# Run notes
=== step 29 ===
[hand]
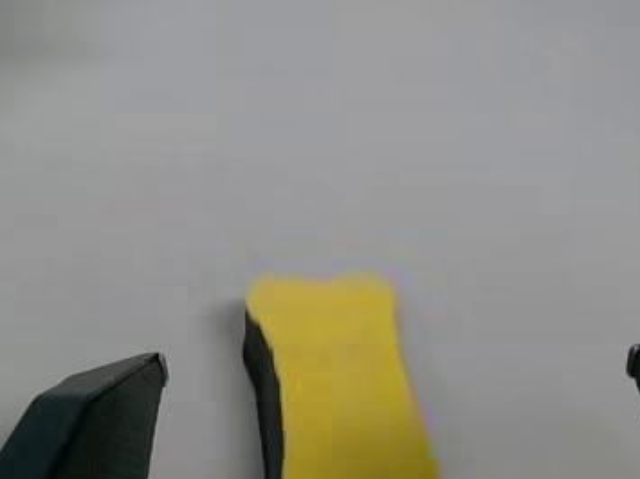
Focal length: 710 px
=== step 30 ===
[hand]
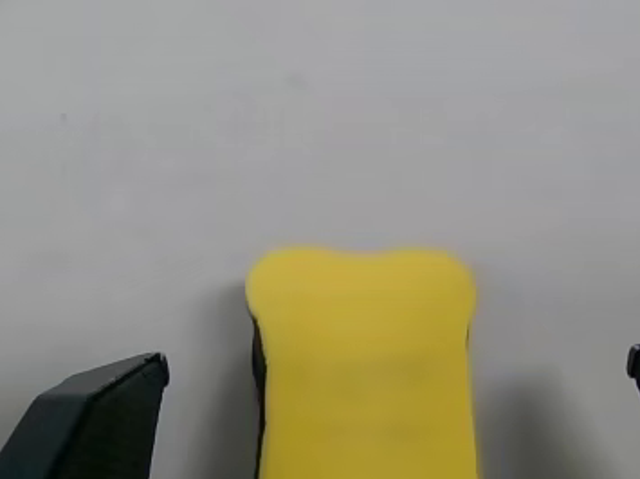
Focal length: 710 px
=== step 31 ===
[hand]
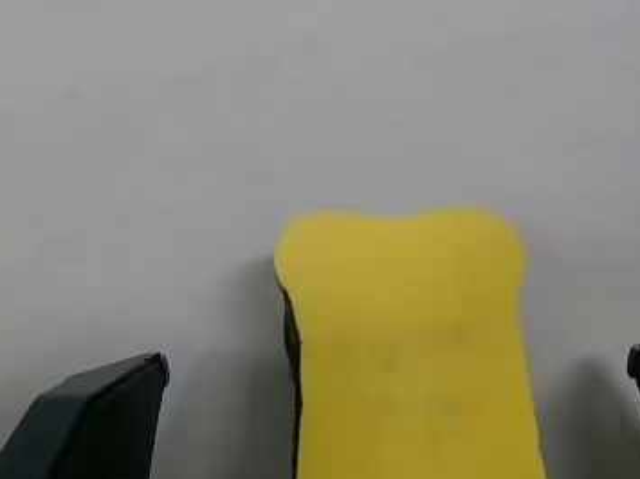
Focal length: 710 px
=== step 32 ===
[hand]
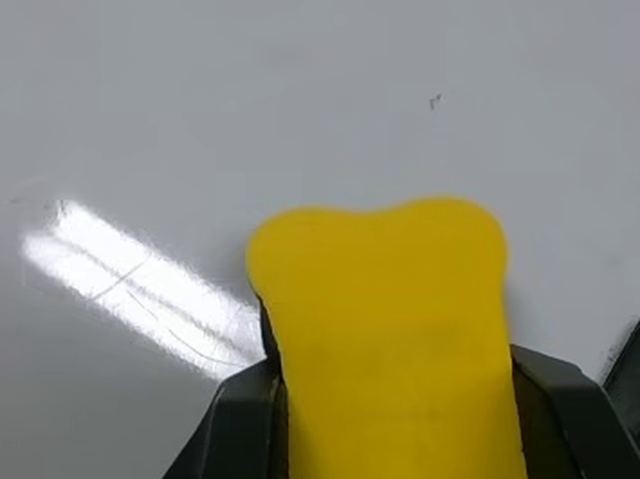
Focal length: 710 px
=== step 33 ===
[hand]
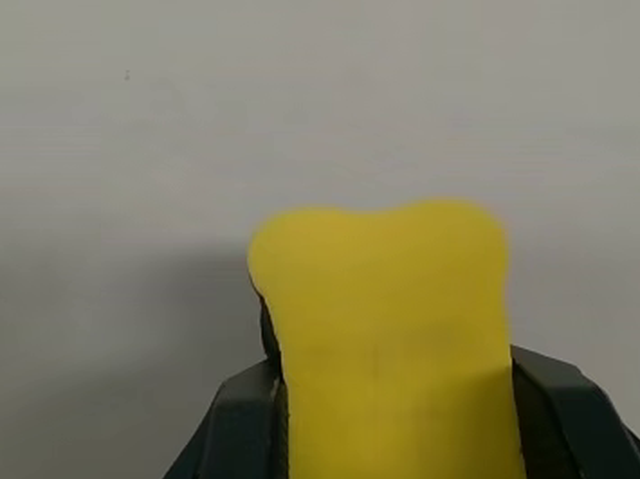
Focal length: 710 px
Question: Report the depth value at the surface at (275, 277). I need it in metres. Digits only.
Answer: 0.097

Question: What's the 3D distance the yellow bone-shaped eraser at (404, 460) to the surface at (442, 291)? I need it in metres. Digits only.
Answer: 0.024

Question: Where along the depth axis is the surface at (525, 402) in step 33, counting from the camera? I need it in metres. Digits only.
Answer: 0.083

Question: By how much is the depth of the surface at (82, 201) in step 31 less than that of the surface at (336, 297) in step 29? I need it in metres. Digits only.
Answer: 0.036

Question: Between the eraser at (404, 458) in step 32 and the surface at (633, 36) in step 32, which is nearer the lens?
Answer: eraser at (404, 458) in step 32

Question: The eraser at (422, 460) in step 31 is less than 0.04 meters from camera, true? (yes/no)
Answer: No

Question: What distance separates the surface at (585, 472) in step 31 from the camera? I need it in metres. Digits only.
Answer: 0.101

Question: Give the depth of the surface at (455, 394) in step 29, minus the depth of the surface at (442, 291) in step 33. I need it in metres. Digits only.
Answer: 0.078

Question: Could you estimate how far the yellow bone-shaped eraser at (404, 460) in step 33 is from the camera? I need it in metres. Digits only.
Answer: 0.079

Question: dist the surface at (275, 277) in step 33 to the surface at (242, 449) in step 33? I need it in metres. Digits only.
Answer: 0.031

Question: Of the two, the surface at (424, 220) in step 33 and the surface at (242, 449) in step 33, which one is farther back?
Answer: surface at (424, 220) in step 33

